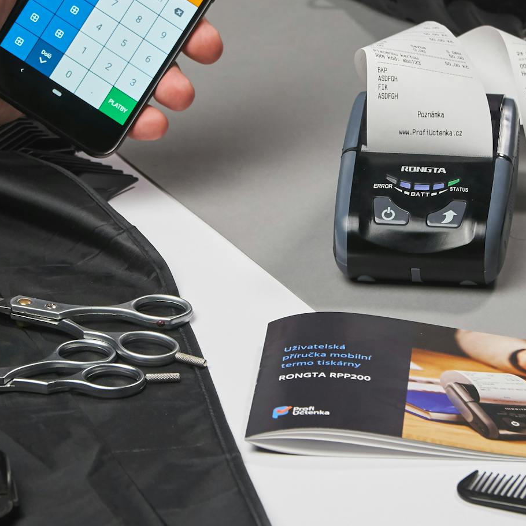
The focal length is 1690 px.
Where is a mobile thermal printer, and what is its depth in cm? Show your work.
Location: (427, 208)
Opposite edges: (336, 232), (515, 181)
Apparent size = √((515 - 336)² + (232 - 181)²) = 186 px
Physical size ≈ 8.1 cm
Depth = focal length · physical size / apparent size = 1690 · 8.1 / 186 = 73.6 cm
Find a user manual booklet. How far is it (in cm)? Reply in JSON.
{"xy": [427, 393], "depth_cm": 66.9}
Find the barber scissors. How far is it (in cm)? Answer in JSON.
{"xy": [71, 312], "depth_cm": 69.9}
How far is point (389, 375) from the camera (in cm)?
67.6
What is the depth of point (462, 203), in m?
0.727
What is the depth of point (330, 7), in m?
1.007
